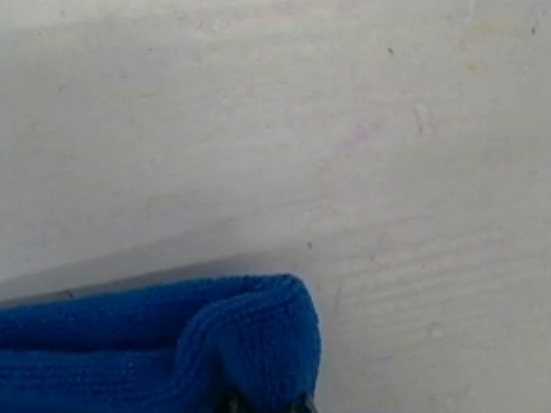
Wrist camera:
<question>Is the camera closer to the spot at (x=135, y=359) than to the spot at (x=526, y=37)?</question>
<answer>yes</answer>
<question>what is distance of the spot at (x=530, y=412) to the camera
Use centimetres. Digits only.</question>
<answer>19.7</answer>
<question>Please tell me the depth of the spot at (x=108, y=271) as seen from the camera. Use centimetres. Digits only.</question>
<answer>16.8</answer>
<question>Give the depth of the spot at (x=131, y=267) relative to the camera. Use centimetres. Digits only.</question>
<answer>16.8</answer>
<question>Let me know the depth of the spot at (x=82, y=273). Use centimetres. Digits only.</question>
<answer>16.7</answer>
<question>Where along the depth axis is the spot at (x=425, y=246), counting from the camera (centimetres)? Digits only.</question>
<answer>18.2</answer>
